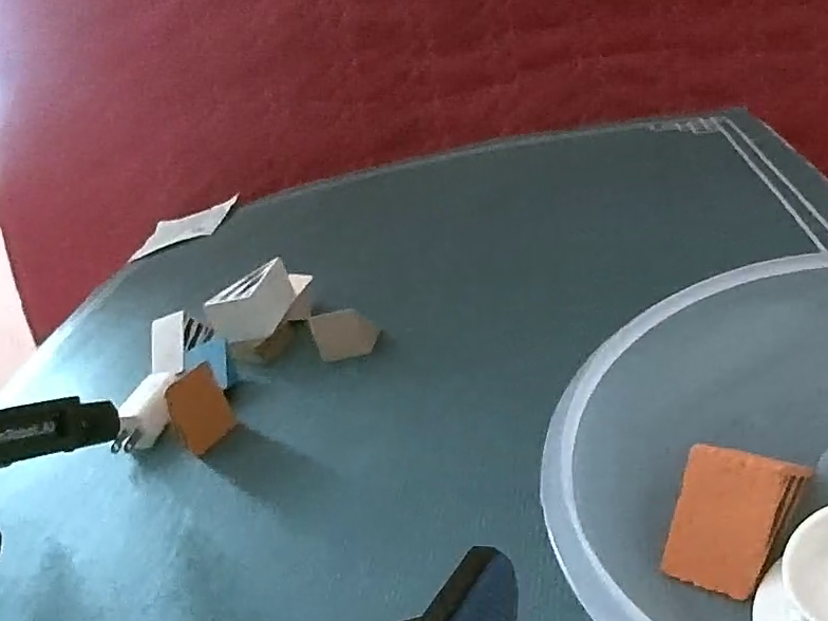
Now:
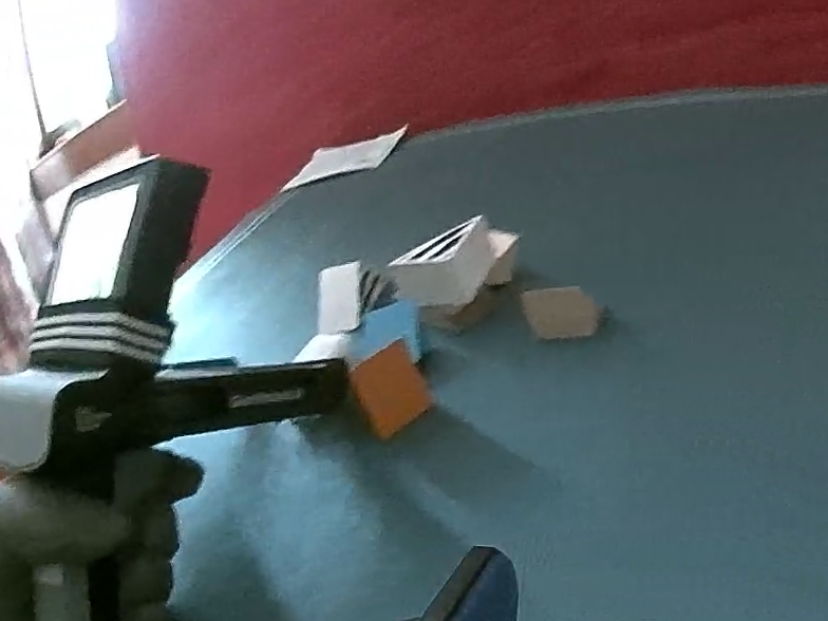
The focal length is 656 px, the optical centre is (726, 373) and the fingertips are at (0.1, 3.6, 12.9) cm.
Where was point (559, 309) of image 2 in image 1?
[339, 332]
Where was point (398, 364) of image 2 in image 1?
[206, 392]
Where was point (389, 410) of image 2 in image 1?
[199, 432]
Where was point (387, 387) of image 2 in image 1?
[197, 412]
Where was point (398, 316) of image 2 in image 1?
[208, 352]
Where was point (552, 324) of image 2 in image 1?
[335, 346]
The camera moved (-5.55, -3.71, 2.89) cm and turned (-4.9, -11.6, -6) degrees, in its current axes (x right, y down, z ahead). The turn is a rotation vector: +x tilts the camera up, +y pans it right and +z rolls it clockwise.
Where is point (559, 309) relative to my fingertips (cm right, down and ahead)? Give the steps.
Same point in image 1: (339, 332)
Lens distortion: too large to triangulate
Estimated depth: about 31.6 cm
Right of the camera: about -8.2 cm
Down from the camera: about -3.2 cm
Offset = (right, down, depth) - fingertips = (-8.2, -3.2, 31.6) - (0.1, 3.6, 12.9) = (-8.3, -6.8, 18.7) cm
Between the fingers? no
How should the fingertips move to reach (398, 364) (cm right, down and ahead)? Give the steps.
Same point in image 1: (206, 392)
Lens distortion: too large to triangulate
Estimated depth: about 27.7 cm
Right of the camera: about -15.2 cm
Down from the camera: about -0.4 cm
Offset = (right, down, depth) - fingertips = (-15.2, -0.4, 27.7) - (0.1, 3.6, 12.9) = (-15.3, -4.0, 14.8) cm
Between the fingers? no
